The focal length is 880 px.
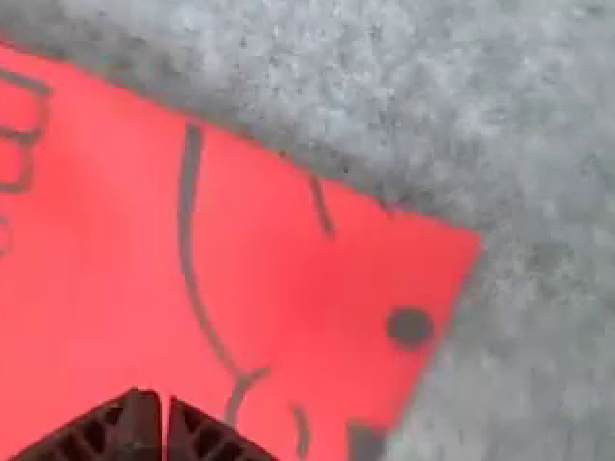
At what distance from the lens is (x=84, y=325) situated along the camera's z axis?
170 millimetres

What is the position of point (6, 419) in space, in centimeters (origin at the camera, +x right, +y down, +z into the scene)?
(-5.8, 3.7, 16.4)

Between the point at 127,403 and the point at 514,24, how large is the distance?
0.107m

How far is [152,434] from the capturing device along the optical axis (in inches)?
4.81

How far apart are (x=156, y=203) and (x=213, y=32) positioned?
0.114ft

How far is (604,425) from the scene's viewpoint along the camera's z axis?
190 millimetres

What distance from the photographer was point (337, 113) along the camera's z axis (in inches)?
6.93

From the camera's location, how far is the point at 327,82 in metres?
0.175

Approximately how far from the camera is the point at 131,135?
0.552 ft

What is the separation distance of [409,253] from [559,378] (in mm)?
42

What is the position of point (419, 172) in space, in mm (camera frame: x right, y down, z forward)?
(22, -12, 179)

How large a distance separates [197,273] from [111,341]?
0.022 m

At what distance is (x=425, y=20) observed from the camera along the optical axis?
0.176m

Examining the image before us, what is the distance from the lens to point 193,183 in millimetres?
171

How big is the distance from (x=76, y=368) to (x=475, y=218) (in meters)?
0.085

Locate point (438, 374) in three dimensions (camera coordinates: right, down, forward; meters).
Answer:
(0.027, 0.030, 0.184)

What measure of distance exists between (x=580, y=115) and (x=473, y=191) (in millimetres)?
25

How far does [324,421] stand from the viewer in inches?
7.06
